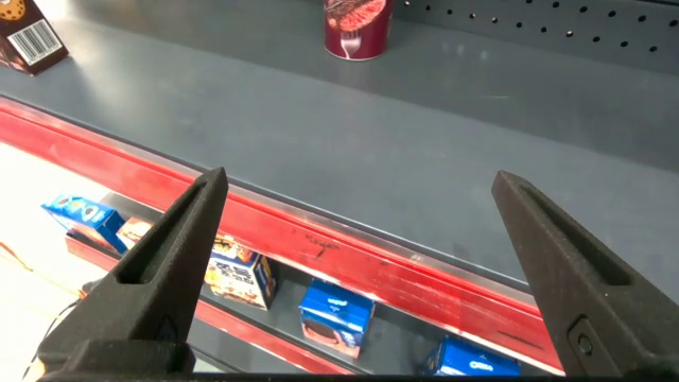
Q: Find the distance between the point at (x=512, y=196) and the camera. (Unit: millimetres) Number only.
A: 114
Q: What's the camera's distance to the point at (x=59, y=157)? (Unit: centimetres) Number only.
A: 30
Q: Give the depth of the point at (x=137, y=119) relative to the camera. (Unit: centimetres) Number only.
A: 30
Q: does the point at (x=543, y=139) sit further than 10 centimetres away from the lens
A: Yes
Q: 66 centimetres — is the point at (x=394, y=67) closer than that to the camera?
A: Yes
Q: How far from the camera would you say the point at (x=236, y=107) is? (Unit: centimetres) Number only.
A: 31
